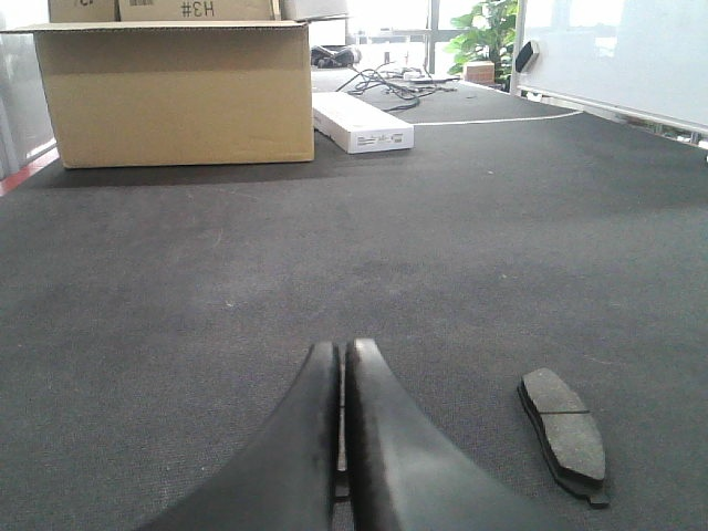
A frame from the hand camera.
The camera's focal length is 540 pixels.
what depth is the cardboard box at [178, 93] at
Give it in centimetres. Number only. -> 97.4
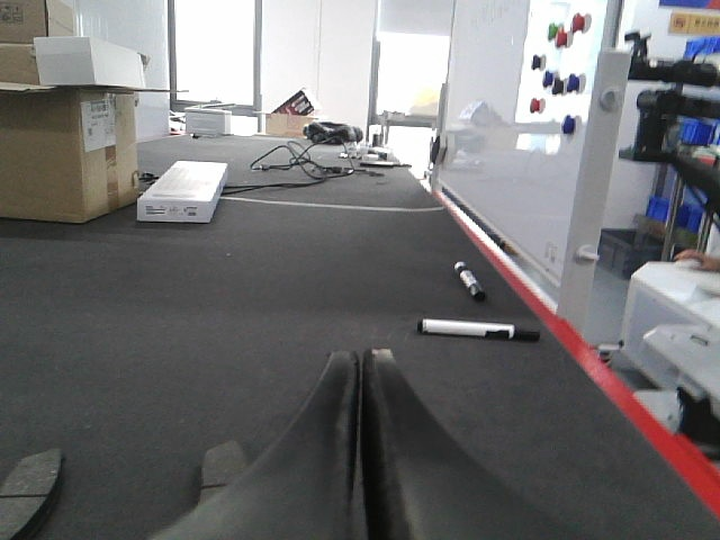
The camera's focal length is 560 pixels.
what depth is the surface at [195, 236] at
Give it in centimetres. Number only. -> 104.1
